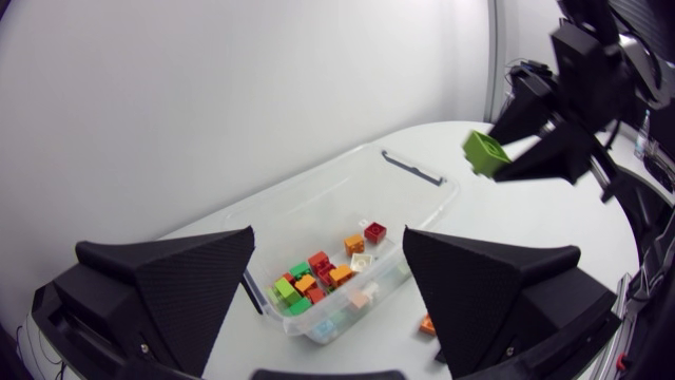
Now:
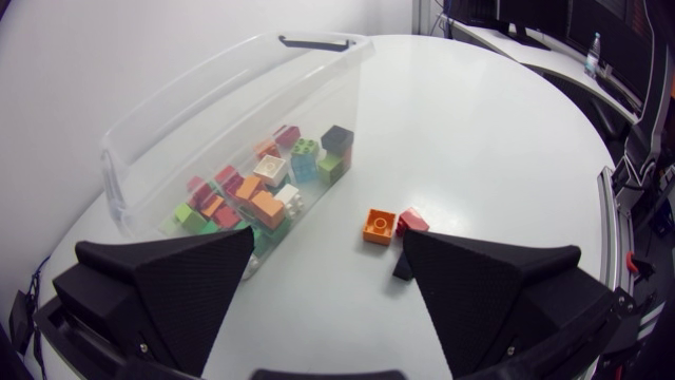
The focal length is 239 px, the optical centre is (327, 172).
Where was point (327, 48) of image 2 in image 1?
[423, 177]
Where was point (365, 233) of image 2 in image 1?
[421, 325]
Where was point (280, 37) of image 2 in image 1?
[382, 152]
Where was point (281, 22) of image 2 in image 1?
[370, 104]
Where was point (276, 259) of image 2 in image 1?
[350, 333]
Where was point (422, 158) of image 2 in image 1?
hidden
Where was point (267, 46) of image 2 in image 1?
[370, 157]
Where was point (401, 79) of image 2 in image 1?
[471, 181]
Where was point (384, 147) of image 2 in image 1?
hidden
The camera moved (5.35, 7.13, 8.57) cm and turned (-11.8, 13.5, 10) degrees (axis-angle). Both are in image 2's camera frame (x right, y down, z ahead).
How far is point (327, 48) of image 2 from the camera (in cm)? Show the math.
In image 1: (423, 177)
Lens distortion: too large to triangulate
Depth by eye ≈ 27.0 cm
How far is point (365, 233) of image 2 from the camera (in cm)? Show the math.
In image 1: (421, 325)
Lens distortion: too large to triangulate
Depth by eye ≈ 25.0 cm
